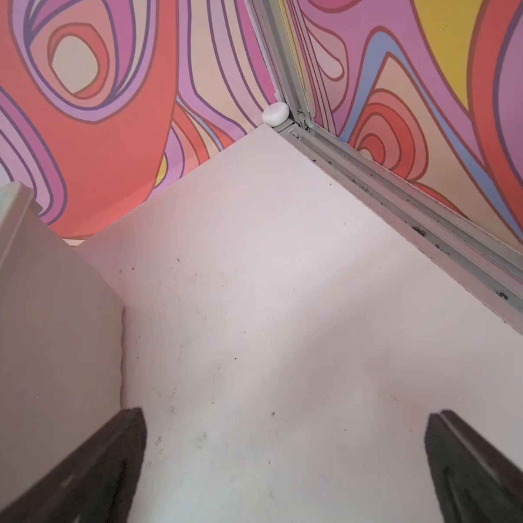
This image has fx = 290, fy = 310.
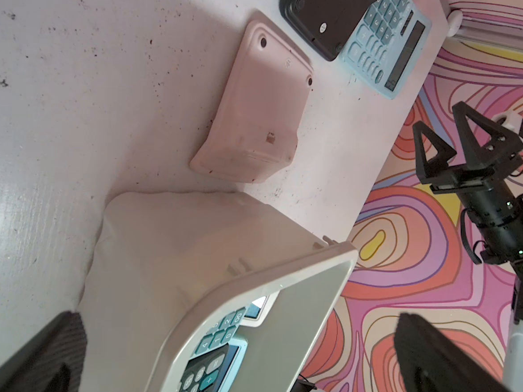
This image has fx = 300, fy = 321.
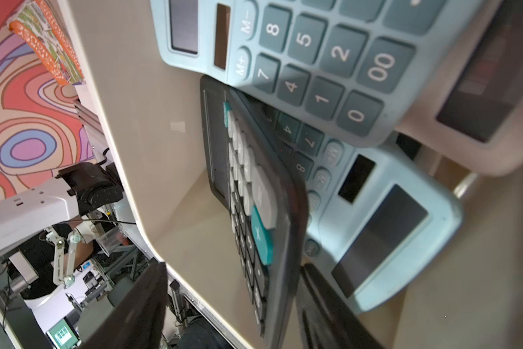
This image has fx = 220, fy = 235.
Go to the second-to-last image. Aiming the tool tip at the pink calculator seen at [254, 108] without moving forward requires 0.1 centimetres left and 0.4 centimetres up.
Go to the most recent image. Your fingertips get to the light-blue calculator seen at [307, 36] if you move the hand 3.3 centimetres right, 8.5 centimetres up and 5.4 centimetres forward.
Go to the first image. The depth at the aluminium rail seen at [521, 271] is 24.4 centimetres.
